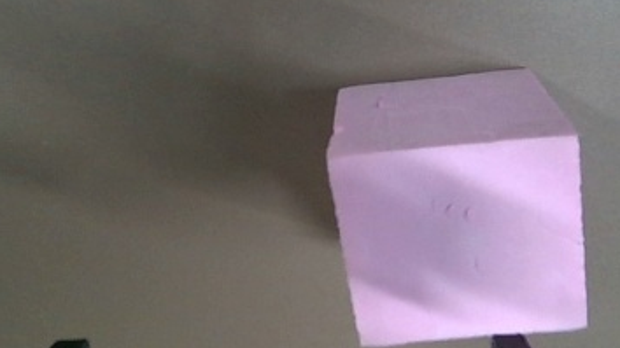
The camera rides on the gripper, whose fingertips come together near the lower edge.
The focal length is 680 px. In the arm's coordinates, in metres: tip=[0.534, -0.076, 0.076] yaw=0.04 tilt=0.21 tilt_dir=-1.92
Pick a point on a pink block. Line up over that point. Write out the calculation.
Pink block: at (452, 170)
Where the gripper would land: (323, 197)
Offset right in the image: about 0.039 m
Offset up in the image: about 0.037 m
Image right, in the arm's axes = (cos(yaw), sin(yaw)) = (cos(0.04), sin(0.04)) = (0.999, 0.040)
Image up, in the arm's axes = (-sin(yaw), cos(yaw)) = (-0.040, 0.999)
Move = offset right * image right + offset up * image up = 0.039 * (0.999, 0.040) + 0.037 * (-0.040, 0.999) = (0.037, 0.039) m
Target = tip + move = (0.534, -0.076) + (0.037, 0.039) = (0.571, -0.037) m
Length of the move = sqrt(0.037^2 + 0.039^2) = 0.054 m
Lined up before moving (within 0.02 m)? 0.054 >= 0.02, so no
